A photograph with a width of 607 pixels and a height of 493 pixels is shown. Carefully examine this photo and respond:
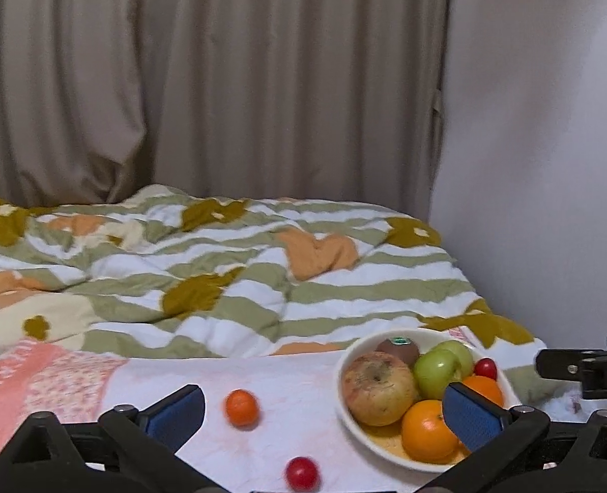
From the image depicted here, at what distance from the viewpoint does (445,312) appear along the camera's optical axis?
0.818m

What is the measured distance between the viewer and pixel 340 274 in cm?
96.0

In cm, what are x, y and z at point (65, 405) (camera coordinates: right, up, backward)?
(-27.0, -16.4, -33.5)

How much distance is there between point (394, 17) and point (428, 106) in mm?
371

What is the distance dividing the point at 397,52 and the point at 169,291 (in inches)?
45.40

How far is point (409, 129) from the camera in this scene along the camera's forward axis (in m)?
1.433

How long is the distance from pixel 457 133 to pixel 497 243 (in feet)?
1.428

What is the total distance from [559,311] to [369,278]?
0.497m

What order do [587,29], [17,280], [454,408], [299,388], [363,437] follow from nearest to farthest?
[454,408] < [363,437] < [299,388] < [587,29] < [17,280]

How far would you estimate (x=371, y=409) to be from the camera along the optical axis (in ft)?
1.026

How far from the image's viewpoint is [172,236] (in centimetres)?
110.2

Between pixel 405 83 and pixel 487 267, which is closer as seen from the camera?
pixel 487 267

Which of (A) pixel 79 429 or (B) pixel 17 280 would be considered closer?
(A) pixel 79 429

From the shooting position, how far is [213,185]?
1.501m

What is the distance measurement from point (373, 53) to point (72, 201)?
49.72 inches

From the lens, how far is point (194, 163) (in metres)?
1.424

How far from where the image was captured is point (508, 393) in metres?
0.345

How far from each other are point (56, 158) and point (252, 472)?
4.450 feet

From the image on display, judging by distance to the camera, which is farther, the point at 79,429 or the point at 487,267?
the point at 487,267

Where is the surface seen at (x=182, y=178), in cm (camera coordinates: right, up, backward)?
(-47.4, 27.7, -143.5)

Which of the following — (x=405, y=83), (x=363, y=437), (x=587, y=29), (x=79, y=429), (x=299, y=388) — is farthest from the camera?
(x=405, y=83)

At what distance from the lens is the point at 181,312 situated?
78.2 cm

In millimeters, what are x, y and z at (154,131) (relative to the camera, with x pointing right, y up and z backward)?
(-553, 444, -1302)
